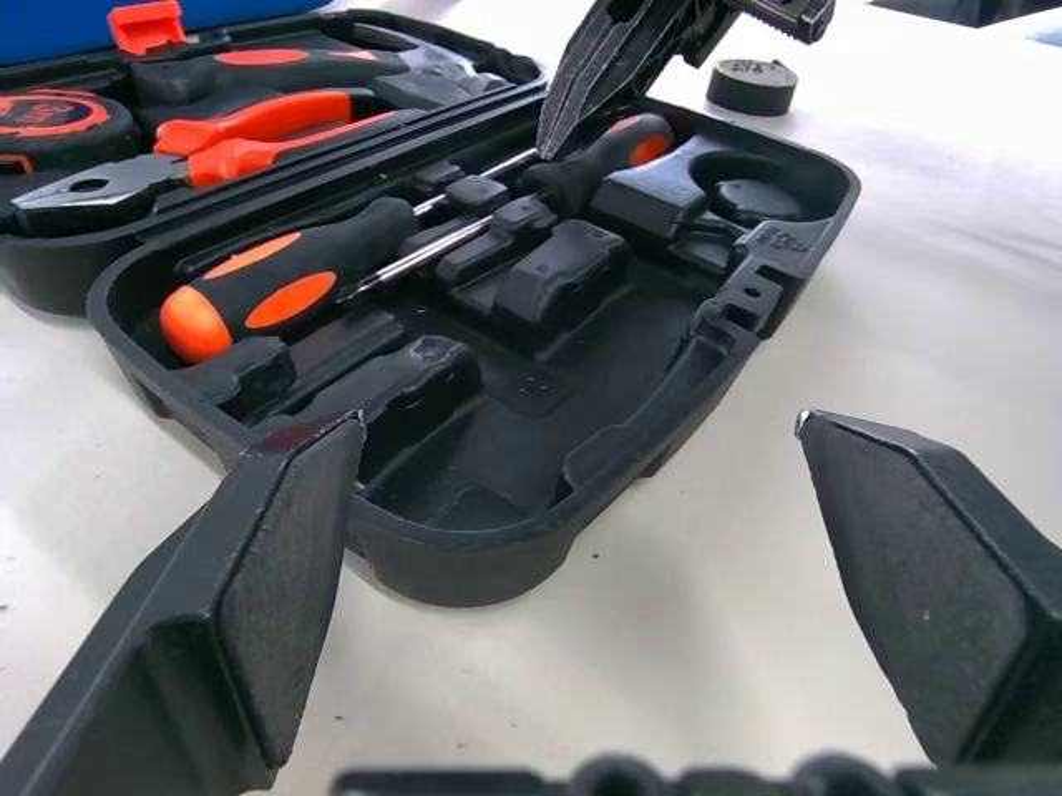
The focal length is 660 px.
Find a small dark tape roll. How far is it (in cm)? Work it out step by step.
Pixel: (750, 85)
Edge pixels: (710, 75), (793, 94)
Size in the image = √((793 − 710)² + (94 − 75)²) = 85 px
Physical size ≈ 5.0 cm
Depth = focal length × physical size ÷ size in the image = 660 × 5.0 ÷ 85 = 38.8 cm
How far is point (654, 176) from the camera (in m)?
0.245
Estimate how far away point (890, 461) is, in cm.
8.1
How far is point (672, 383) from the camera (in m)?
0.162
